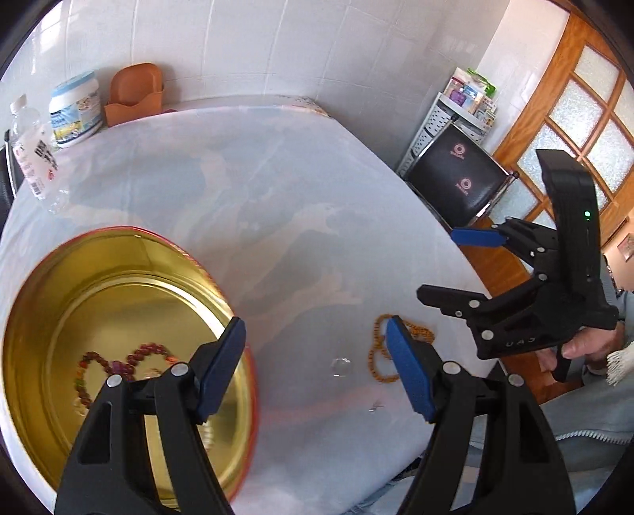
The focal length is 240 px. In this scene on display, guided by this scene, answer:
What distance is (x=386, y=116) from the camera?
927 millimetres

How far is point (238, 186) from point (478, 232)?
12.98 inches

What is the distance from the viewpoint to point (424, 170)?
0.899m

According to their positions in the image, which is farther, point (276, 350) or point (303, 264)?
point (303, 264)

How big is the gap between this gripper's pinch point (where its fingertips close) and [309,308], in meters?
0.143

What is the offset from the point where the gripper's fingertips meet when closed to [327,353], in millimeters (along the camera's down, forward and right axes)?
(66, 115, 15)

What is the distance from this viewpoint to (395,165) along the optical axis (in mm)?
1283

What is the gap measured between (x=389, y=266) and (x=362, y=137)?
2.825 ft

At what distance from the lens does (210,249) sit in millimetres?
279

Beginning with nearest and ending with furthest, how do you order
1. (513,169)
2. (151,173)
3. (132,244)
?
(132,244), (151,173), (513,169)

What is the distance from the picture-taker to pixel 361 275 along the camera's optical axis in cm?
31.8

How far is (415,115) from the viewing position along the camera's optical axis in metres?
0.987

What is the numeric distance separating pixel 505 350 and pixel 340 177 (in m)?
0.397

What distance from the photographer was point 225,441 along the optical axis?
0.542 ft

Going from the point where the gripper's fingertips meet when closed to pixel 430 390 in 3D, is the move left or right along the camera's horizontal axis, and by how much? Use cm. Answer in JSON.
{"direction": "right", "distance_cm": 3.9}

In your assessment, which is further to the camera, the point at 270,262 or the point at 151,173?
the point at 151,173

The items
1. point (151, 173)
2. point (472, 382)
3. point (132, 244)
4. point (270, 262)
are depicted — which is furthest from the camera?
point (151, 173)

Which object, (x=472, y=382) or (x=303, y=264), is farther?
(x=303, y=264)

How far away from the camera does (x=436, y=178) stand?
0.870 metres

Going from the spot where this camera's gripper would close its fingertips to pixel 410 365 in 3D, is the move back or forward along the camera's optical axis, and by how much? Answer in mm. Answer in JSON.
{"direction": "back", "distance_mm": 46}

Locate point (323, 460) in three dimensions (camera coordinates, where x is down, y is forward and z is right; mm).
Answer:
(196, 176, 9)

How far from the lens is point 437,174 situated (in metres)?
0.861

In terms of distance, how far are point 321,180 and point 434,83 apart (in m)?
1.000

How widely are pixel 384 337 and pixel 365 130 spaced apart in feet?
3.155

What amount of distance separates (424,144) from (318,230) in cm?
103.5

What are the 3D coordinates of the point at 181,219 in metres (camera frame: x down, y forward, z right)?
(-0.054, 0.291, -0.179)

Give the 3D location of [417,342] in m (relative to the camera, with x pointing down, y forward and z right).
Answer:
(0.035, 0.091, 0.043)
